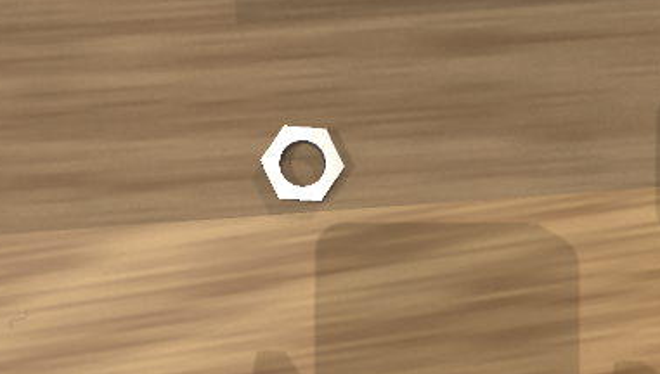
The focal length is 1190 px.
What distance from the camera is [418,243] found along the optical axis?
0.890 feet

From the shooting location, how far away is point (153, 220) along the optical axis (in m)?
0.27

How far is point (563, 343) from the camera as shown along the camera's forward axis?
27.2cm

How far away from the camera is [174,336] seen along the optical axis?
267mm

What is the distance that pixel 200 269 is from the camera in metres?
0.27

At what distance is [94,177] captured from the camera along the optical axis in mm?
267
